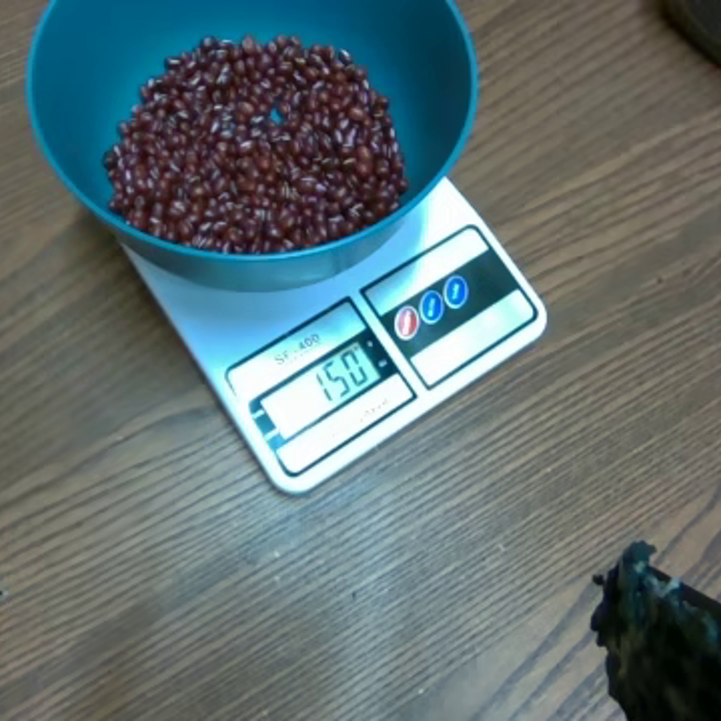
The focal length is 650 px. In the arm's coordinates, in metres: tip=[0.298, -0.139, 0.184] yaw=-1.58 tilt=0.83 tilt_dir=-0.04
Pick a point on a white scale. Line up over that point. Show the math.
White scale: at (333, 357)
Going straight down, the gripper lands at: (287, 607)
Offset right in the image ≈ 0.019 m
Offset up in the image ≈ 0.105 m
Image right, in the arm's axes = (cos(yaw), sin(yaw)) = (cos(-1.58), sin(-1.58)) = (-0.009, -1.000)
Image up, in the arm's axes = (-sin(yaw), cos(yaw)) = (1.000, -0.009)
Move = offset right · image right + offset up · image up = 0.019 · (-0.009, -1.000) + 0.105 · (1.000, -0.009) = (0.105, -0.020) m
New position = tip + move = (0.298, -0.139) + (0.105, -0.020) = (0.403, -0.159) m
Length of the move = √(0.105² + (-0.020)²) = 0.107 m
Lined up to begin with (within 0.02 m)? 0.107 ≥ 0.02, so no
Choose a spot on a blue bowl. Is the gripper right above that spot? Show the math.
Blue bowl: at (103, 41)
Going straight down, the gripper lands at: (287, 607)
Offset right in the image ≈ -0.081 m
Offset up in the image ≈ 0.220 m
Image right, in the arm's axes = (cos(yaw), sin(yaw)) = (cos(-1.58), sin(-1.58)) = (-0.009, -1.000)
Image up, in the arm's axes = (-sin(yaw), cos(yaw)) = (1.000, -0.009)
Move = offset right · image right + offset up · image up = -0.081 · (-0.009, -1.000) + 0.220 · (1.000, -0.009) = (0.221, 0.079) m
New position = tip + move = (0.298, -0.139) + (0.221, 0.079) = (0.519, -0.060) m
Length of the move = √(0.221² + 0.079²) = 0.235 m
Lined up (within 0.02 m)? 0.235 ≥ 0.02, so no
